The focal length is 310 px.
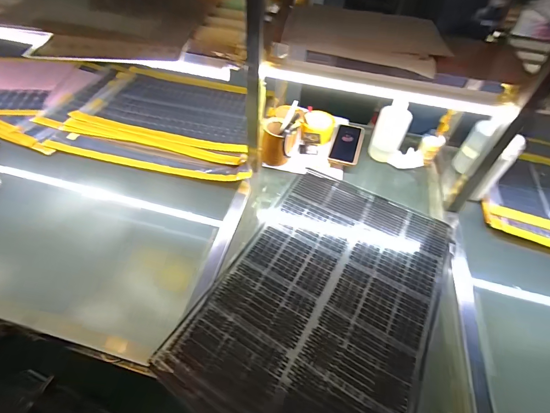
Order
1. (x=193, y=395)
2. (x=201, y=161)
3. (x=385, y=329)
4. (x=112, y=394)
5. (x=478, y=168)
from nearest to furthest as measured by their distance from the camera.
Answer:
(x=193, y=395) < (x=385, y=329) < (x=478, y=168) < (x=201, y=161) < (x=112, y=394)

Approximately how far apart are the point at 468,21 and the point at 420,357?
118.0 cm

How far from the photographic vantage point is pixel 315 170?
0.84 m

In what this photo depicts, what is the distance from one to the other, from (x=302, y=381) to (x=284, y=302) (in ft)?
0.43

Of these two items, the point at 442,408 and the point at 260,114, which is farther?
the point at 260,114

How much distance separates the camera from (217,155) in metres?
0.84

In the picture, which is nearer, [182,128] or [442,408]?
[442,408]

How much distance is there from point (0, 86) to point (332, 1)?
144.2cm

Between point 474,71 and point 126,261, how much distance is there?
1.01m

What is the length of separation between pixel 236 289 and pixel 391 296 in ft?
1.00

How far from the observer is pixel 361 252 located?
26.97 inches

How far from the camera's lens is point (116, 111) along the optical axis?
0.96m

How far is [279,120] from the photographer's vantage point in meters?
0.80

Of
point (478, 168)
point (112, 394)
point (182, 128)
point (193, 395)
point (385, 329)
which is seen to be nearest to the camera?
point (193, 395)

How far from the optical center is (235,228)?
705 millimetres

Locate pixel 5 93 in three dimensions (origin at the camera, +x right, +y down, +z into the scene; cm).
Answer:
(-87.2, -36.7, 97.3)

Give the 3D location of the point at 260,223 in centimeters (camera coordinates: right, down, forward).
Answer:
(-3.3, 3.7, 71.6)

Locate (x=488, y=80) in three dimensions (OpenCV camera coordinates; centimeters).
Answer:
(53.7, -31.8, 78.3)

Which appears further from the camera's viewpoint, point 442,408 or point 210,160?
point 210,160

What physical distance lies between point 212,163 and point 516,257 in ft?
3.11

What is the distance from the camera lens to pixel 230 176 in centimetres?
78.4

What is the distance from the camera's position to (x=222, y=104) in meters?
1.01

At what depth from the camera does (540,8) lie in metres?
0.88
